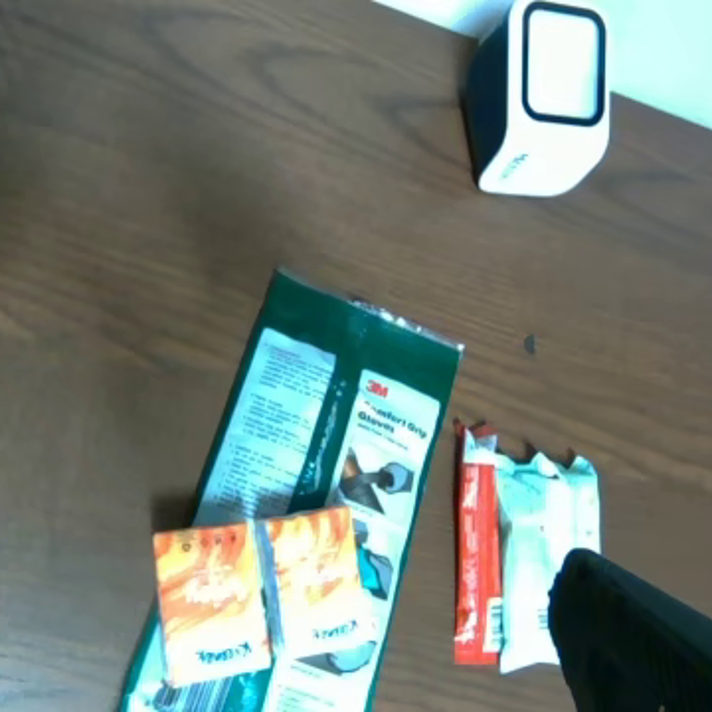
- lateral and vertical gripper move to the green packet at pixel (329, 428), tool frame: Right by 3.9 cm, down by 14.6 cm
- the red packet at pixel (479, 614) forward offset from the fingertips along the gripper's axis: 21.5 cm
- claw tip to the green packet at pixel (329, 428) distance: 31.3 cm
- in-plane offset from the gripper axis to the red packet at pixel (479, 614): Right by 13.2 cm, down by 24.5 cm
